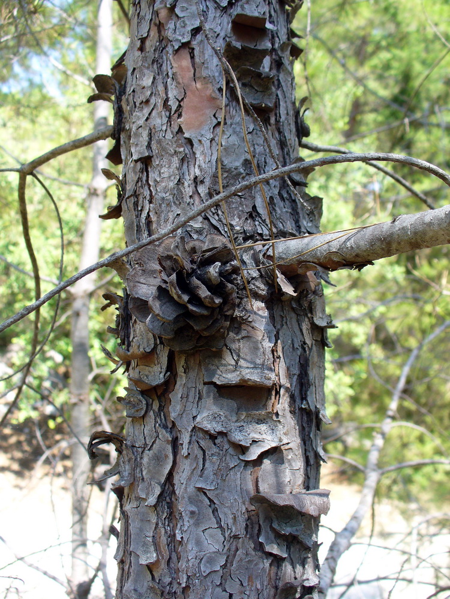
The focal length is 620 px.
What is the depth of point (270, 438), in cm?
38.5
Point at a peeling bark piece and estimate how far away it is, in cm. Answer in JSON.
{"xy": [246, 430], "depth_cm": 38.0}
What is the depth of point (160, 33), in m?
0.432
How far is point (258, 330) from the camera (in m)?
0.393
